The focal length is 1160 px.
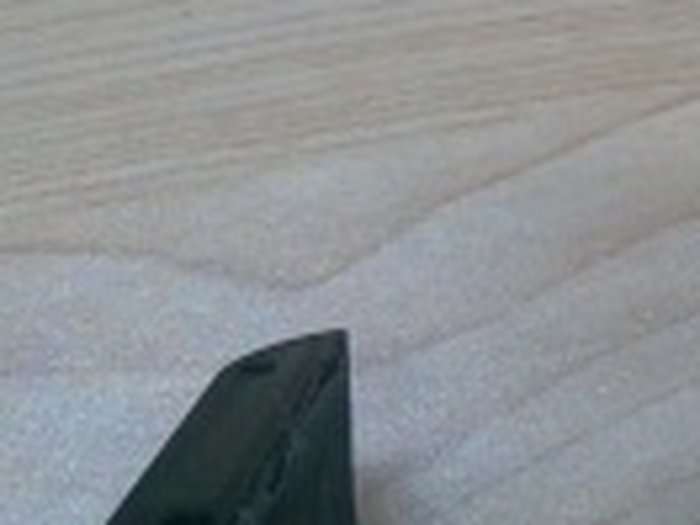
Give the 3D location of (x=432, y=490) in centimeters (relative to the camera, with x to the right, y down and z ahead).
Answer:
(0.8, 2.2, 11.0)

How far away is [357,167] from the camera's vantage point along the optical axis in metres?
0.13

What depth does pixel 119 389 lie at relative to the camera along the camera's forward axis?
0.392 ft

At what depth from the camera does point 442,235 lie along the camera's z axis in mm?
123

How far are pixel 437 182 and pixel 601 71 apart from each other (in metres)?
0.02

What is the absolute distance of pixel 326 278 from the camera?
123 mm

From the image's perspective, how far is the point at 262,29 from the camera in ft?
0.46

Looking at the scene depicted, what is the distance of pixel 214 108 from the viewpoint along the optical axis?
13.5cm

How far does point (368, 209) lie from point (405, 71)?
18 mm

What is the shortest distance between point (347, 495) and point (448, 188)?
0.150ft

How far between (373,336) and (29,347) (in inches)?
1.38

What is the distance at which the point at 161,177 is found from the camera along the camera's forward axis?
131 mm

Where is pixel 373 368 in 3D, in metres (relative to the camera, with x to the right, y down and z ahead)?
(0.003, 0.011, 0.117)

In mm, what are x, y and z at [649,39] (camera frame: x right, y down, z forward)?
(35, -26, 132)

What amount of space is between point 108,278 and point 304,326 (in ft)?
0.07

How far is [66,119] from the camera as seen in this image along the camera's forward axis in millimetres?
137

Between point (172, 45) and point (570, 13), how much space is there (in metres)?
0.05

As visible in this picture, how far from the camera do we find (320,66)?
0.447 ft
